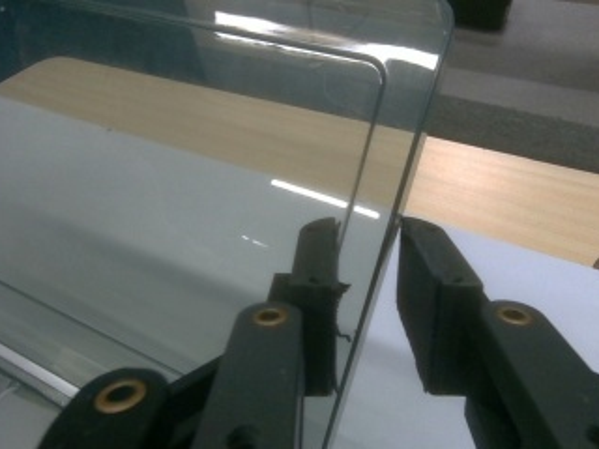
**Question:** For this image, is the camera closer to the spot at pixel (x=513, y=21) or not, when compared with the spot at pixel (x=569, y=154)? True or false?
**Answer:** false

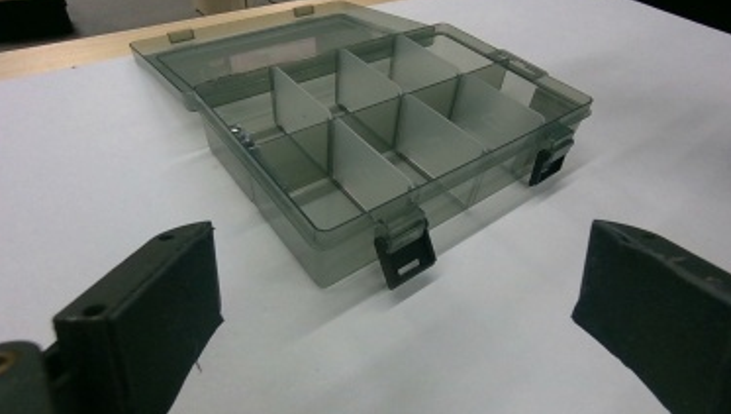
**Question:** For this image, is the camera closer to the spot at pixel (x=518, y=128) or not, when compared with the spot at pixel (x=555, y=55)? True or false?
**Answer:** true

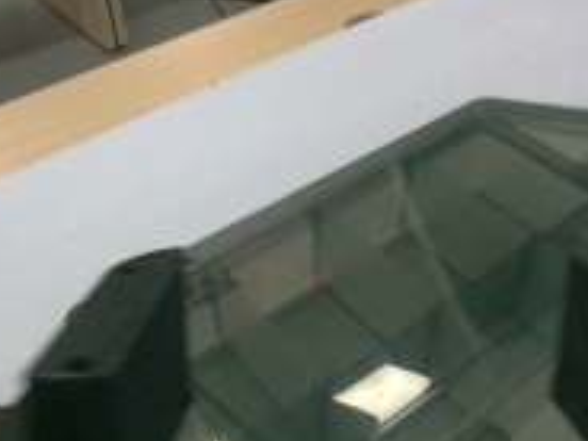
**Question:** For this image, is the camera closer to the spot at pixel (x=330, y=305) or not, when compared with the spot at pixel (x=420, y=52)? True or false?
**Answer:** true

